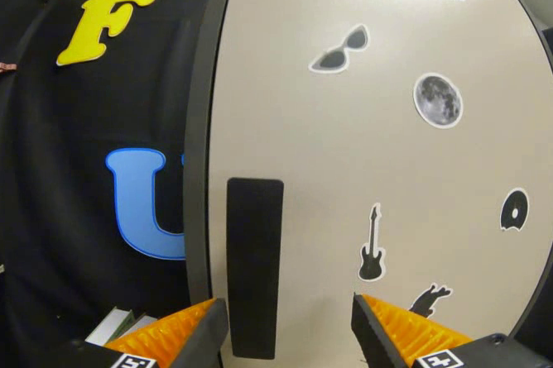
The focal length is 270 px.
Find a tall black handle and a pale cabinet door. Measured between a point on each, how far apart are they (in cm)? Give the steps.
Tall black handle: at (254, 267), depth ≈ 16.9 cm
Pale cabinet door: at (391, 210), depth ≈ 17.4 cm
Gap across the image ≈ 10.1 cm
Depth gap = 17.4 - 16.9 = 0.5 cm
Distance = √(gap across the image² + depth gap²) = √(10.1² + 0.5²) = 10.1 cm
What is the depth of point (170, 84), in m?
0.582
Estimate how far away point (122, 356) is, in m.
0.064
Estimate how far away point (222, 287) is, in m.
0.170
